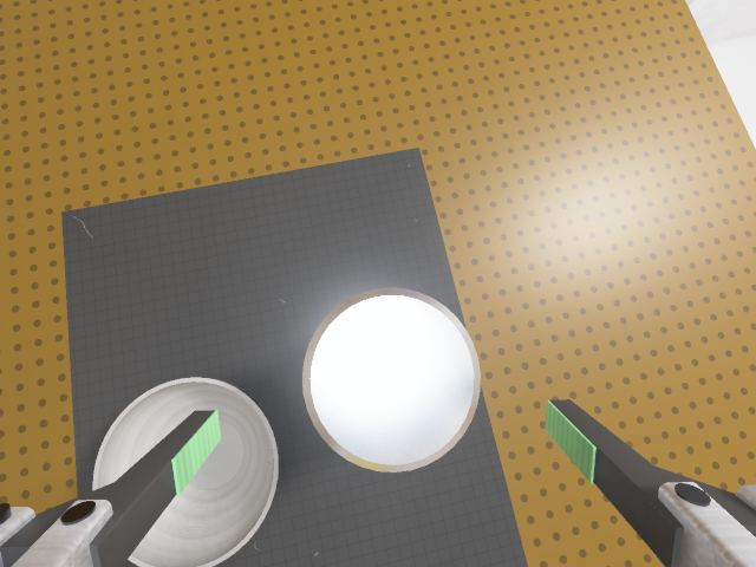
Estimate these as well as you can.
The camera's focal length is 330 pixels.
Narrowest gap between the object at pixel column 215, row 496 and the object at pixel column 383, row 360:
1.6 inches
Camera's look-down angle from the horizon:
80°
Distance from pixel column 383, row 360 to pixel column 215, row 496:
6.9 inches
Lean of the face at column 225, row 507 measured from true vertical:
56°
